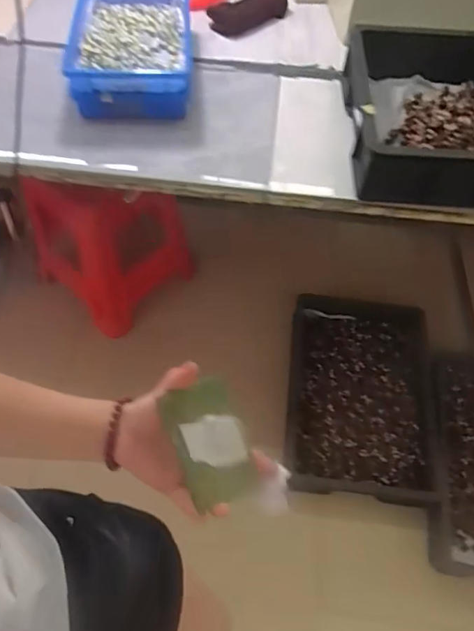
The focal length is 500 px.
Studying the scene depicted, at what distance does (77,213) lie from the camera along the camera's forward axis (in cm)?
143.7

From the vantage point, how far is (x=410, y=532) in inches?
53.65

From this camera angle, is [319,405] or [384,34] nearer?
[384,34]

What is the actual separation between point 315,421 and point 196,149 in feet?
2.758

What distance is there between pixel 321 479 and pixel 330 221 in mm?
888

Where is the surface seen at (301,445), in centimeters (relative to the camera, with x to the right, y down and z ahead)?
(18.4, 36.9, 142.8)

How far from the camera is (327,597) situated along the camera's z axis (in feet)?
4.415

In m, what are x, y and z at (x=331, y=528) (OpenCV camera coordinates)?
(0.265, 0.595, 1.410)

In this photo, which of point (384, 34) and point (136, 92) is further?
point (384, 34)

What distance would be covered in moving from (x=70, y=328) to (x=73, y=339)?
0.041m

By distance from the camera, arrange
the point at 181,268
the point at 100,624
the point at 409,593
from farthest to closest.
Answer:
the point at 181,268, the point at 409,593, the point at 100,624

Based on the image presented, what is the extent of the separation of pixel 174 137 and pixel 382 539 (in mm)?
1162

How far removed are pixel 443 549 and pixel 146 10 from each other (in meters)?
1.476

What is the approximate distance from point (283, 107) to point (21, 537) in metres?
0.969

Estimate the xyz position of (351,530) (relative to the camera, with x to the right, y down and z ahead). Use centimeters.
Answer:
(31.7, 59.6, 139.8)

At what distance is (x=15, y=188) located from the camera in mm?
1415

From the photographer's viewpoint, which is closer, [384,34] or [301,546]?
[384,34]

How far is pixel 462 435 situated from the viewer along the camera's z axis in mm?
1463

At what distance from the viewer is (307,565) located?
4.543 feet

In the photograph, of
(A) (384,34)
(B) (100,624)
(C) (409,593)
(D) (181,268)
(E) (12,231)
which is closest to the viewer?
(B) (100,624)

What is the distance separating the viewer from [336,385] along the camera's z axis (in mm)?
1478

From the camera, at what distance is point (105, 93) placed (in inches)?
36.70

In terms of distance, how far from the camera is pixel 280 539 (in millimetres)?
1419
